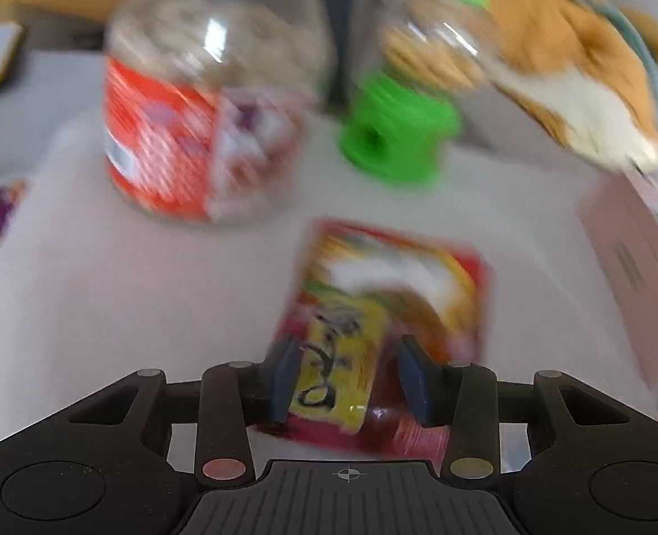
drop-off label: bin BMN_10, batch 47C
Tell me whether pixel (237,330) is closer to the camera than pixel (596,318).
yes
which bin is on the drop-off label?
The drop-off bin is BMN_10.
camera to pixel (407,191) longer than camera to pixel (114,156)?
yes
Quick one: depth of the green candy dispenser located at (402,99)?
roughly 258mm
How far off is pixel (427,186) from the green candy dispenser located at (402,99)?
roughly 70mm
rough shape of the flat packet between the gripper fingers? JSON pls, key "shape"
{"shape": "rectangular"}
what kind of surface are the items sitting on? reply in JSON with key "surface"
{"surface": "white or light grey covered tabletop"}
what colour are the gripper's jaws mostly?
They're mostly black or dark grey.
